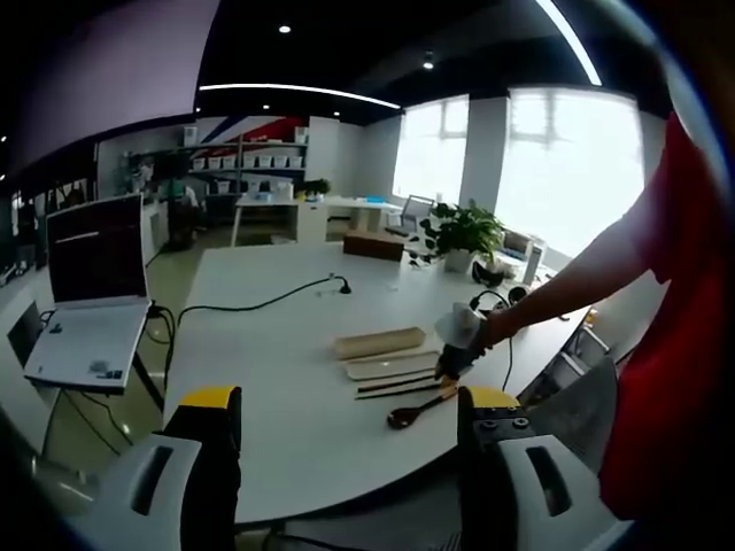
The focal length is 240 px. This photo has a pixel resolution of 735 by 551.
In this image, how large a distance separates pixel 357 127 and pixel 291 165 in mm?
2062

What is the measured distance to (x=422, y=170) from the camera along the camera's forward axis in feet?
13.06

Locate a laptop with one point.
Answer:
[92,287]

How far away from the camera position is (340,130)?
5370mm

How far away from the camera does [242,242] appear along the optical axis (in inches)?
138.92

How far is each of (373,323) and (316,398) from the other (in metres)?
0.31

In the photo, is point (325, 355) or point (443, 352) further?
point (325, 355)

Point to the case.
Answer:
[391,365]

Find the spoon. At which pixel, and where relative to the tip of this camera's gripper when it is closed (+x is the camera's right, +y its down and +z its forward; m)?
[416, 410], offset (0.107, 0.198, 0.274)

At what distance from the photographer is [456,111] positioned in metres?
3.05

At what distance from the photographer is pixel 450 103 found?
3.11 metres

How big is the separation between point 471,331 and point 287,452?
35.8 cm

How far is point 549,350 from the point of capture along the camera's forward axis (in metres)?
0.58

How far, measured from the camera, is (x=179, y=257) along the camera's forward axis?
10.018 ft

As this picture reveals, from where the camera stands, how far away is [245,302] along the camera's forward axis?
0.69 m

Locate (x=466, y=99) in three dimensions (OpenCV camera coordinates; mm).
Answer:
(1685, -2825, 2795)

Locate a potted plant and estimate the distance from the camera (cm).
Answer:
(465, 230), 108.4 cm

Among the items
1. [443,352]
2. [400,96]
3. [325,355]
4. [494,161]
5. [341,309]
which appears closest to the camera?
[443,352]

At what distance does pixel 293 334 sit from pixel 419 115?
15.777 feet

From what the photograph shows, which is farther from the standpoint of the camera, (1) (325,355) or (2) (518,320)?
(1) (325,355)

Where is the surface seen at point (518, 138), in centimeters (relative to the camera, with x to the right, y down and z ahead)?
(196.4, -173.3, 216.7)
